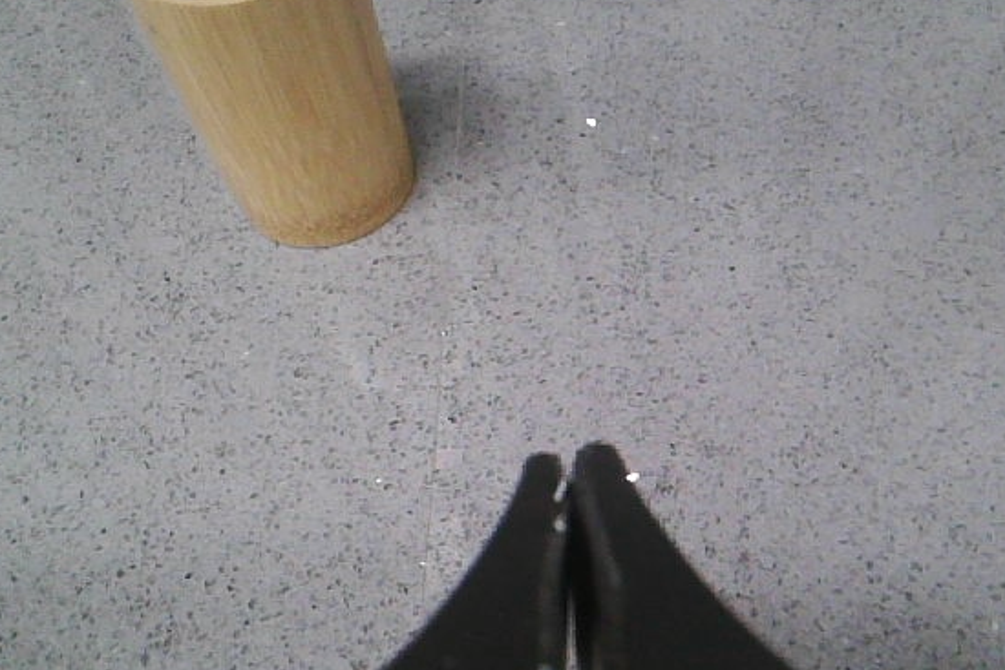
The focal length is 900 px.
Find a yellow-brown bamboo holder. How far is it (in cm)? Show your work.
Location: (282, 75)
Endpoints: (184, 102), (369, 2)
Size in pixels = √((369 - 184)² + (102 - 2)²) = 210 px
True size ≈ 7.5 cm
Distance from the camera = focal length × true size / size in pixels = 900 × 7.5 / 210 = 32.1 cm
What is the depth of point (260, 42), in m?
0.297
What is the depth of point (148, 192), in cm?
41.2
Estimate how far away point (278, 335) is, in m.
0.365
